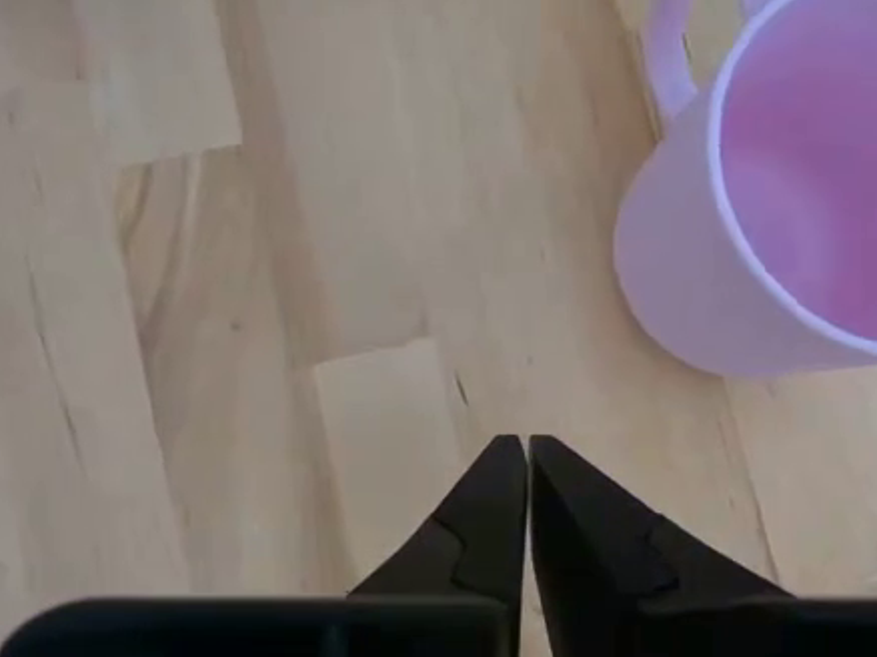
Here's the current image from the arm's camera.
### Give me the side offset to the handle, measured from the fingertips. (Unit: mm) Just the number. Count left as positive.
-58

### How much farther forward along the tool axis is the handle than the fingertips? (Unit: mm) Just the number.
143

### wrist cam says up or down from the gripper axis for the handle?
up

